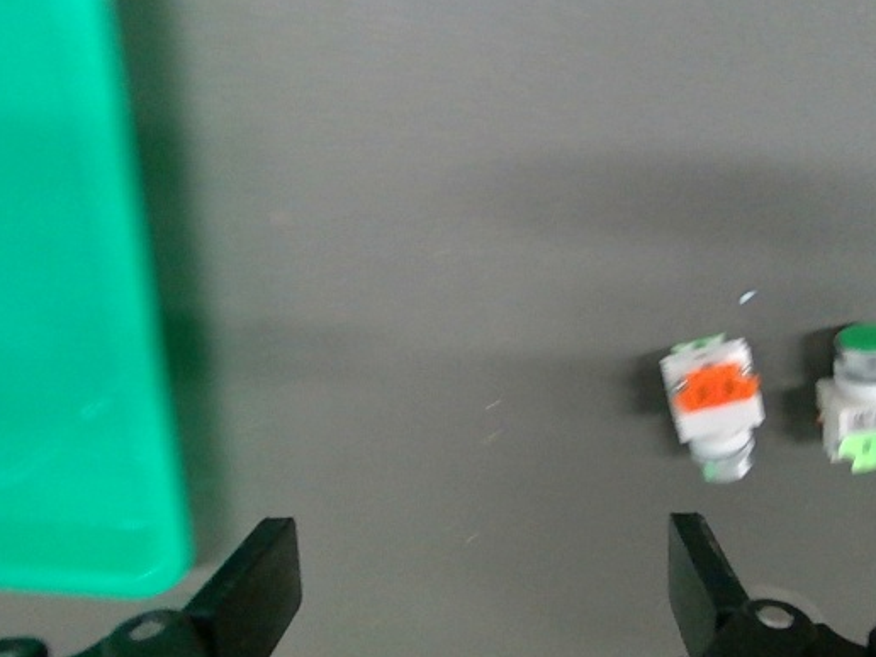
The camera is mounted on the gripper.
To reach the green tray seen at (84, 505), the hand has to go left.
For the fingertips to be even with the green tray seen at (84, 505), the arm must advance 19.0 cm.
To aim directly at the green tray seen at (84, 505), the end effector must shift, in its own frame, down.
